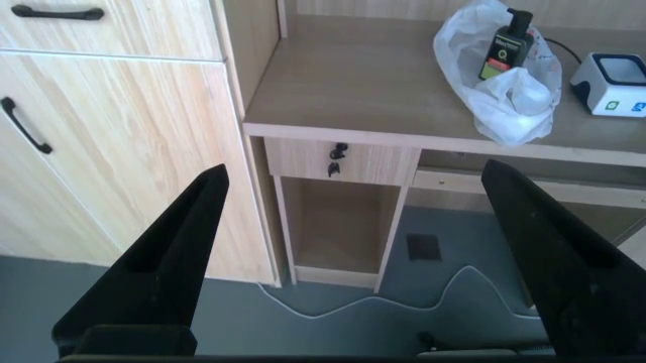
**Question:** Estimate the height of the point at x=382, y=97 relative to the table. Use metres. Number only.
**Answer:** 0.000

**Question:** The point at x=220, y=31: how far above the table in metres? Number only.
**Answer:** 0.142

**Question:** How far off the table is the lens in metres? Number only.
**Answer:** 0.365

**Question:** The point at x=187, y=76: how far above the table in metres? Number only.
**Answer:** 0.081

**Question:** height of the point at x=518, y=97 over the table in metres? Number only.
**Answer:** 0.077

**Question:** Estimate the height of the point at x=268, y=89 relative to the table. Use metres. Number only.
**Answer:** 0.000

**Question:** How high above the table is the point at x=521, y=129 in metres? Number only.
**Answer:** 0.034

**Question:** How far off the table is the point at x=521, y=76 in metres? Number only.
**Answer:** 0.100

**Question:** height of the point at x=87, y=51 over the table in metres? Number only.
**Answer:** 0.111

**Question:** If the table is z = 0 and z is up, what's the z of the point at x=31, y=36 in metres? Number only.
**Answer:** 0.126

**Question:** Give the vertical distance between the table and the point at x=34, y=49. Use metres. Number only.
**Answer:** 0.108

